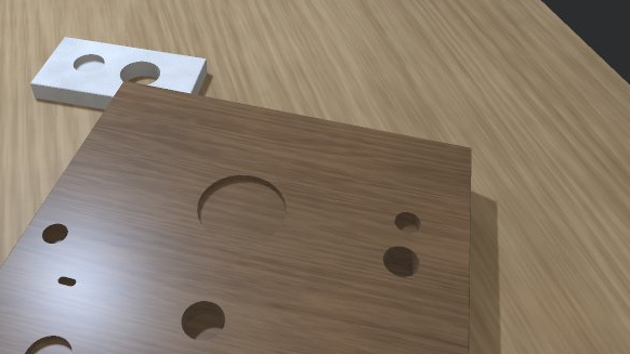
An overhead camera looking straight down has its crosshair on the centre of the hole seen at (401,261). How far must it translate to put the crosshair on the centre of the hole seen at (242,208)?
8 centimetres
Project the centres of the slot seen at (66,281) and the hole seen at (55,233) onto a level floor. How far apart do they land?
3 centimetres
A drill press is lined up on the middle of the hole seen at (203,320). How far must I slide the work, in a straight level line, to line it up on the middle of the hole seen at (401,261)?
10 centimetres
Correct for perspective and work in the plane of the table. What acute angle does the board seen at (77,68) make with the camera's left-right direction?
8°
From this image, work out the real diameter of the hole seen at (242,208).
5 centimetres
